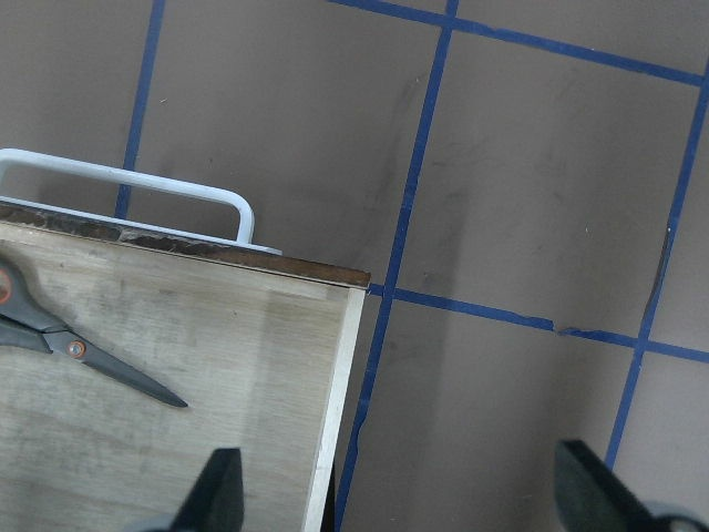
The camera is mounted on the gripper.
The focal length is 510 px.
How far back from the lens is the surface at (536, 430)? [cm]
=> 47.5cm.
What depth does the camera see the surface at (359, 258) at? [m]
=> 0.456m.
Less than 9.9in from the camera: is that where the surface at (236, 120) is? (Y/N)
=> N.
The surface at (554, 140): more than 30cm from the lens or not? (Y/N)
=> Y.
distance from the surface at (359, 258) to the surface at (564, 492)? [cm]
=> 32.9cm.
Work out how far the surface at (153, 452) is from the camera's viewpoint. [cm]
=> 34.3cm.
